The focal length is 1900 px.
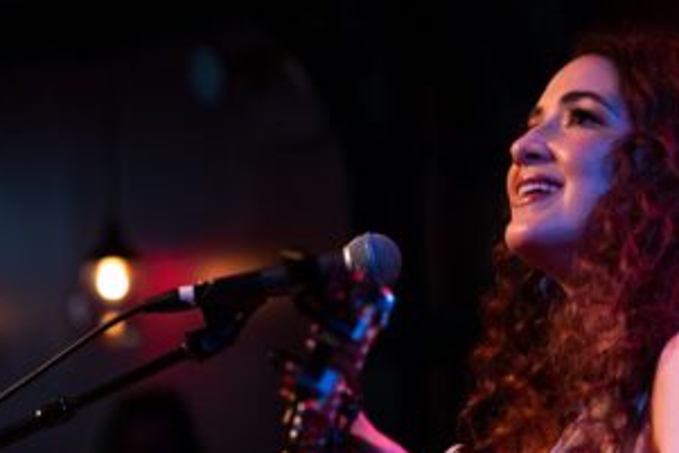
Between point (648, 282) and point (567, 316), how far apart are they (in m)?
0.27

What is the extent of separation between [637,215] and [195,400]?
5149mm

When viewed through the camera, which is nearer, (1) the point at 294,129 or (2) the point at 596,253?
(2) the point at 596,253

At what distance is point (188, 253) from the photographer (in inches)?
298

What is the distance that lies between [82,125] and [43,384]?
114cm

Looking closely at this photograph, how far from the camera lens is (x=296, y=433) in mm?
1907

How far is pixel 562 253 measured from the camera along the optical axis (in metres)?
2.55

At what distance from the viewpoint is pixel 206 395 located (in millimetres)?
7473

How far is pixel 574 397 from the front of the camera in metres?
2.59

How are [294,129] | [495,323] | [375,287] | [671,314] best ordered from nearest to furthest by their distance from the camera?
[375,287]
[671,314]
[495,323]
[294,129]

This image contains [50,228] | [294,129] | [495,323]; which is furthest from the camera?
[50,228]

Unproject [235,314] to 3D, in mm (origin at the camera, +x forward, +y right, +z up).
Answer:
(2245, -123, -104)

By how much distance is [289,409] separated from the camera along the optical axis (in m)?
1.92

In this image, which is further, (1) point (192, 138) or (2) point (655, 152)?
(1) point (192, 138)

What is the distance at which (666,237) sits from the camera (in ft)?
8.14

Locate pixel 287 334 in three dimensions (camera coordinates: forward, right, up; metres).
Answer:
(6.87, -0.19, -0.39)

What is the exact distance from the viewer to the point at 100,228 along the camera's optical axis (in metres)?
7.99

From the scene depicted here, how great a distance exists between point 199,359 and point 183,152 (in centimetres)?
536

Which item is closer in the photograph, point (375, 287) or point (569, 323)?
point (375, 287)

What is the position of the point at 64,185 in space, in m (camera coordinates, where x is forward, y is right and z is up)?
(8.32, -1.21, 0.18)

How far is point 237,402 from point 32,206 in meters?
1.73

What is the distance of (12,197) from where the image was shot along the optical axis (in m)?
8.65

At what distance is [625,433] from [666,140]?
404 mm
